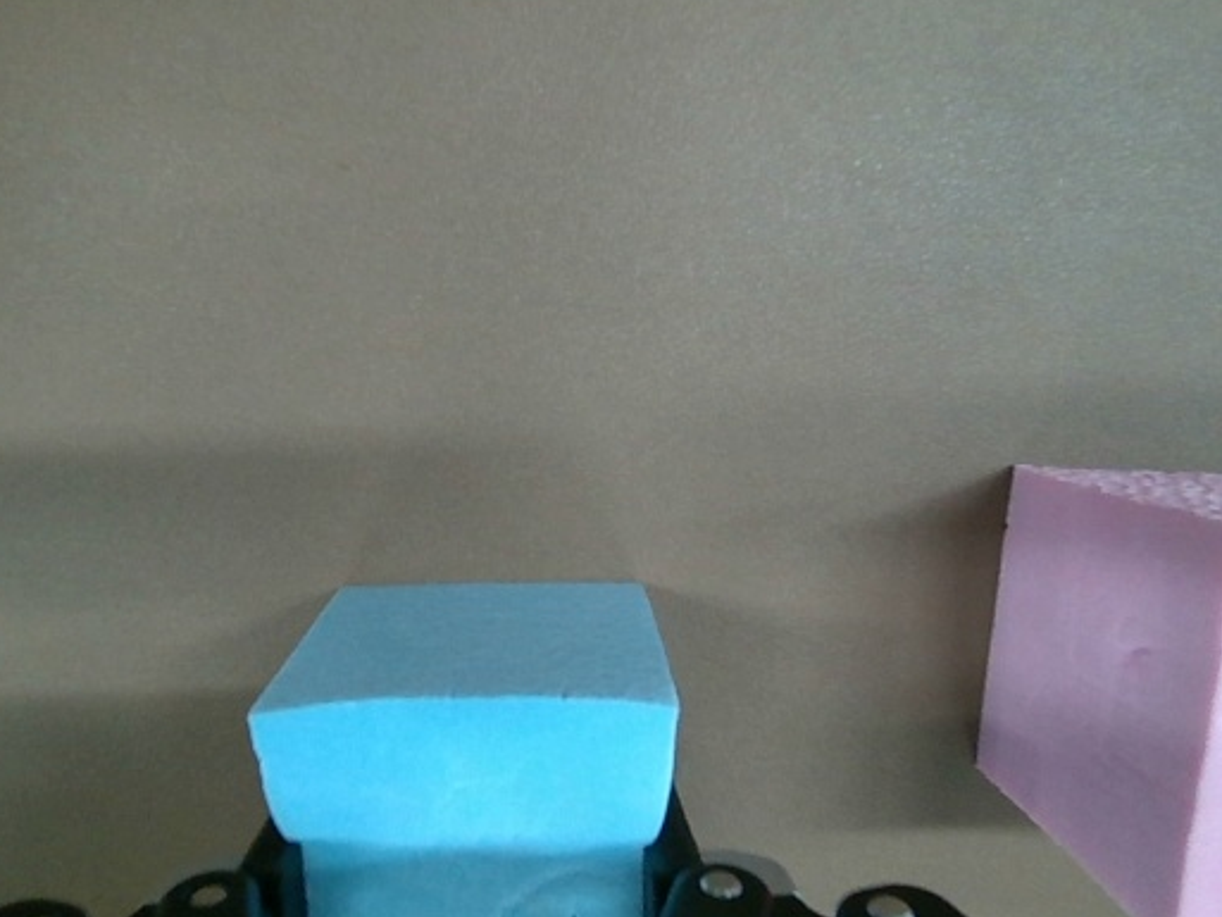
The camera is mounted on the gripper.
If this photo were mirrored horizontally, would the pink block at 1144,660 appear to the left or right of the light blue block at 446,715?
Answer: left
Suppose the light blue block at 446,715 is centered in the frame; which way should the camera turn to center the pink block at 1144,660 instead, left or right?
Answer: right
